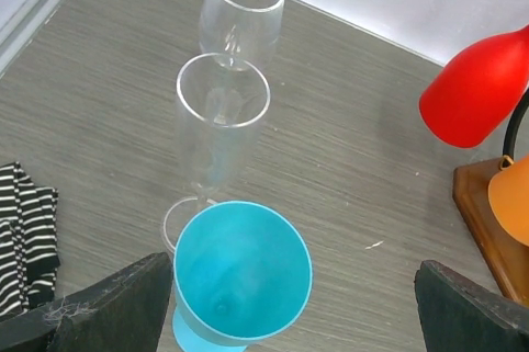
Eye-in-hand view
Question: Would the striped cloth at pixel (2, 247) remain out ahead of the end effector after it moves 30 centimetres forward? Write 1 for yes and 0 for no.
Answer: 0

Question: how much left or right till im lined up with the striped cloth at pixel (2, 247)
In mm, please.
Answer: left: 241

